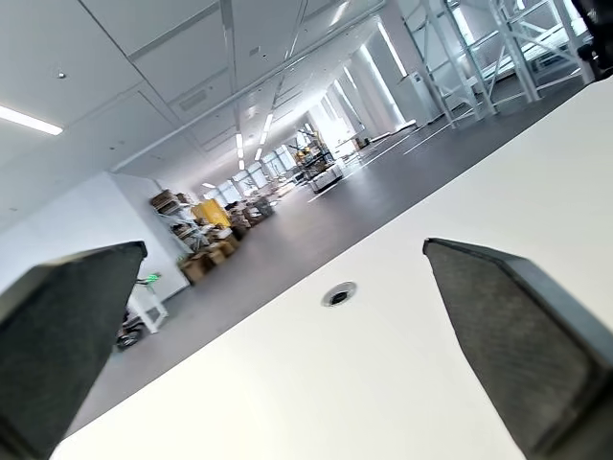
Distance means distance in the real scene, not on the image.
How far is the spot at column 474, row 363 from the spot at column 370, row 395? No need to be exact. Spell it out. Two hundred thirty-seven millimetres
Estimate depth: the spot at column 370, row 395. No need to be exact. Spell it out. Two hundred seventy-five millimetres
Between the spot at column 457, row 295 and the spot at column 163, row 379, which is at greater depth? The spot at column 163, row 379
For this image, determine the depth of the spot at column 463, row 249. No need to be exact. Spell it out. Seventy-three millimetres
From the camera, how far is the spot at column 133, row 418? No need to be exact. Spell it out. Five hundred thirty-eight millimetres
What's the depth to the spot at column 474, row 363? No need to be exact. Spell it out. Seventy millimetres
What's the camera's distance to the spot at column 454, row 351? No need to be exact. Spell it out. Two hundred sixty-eight millimetres
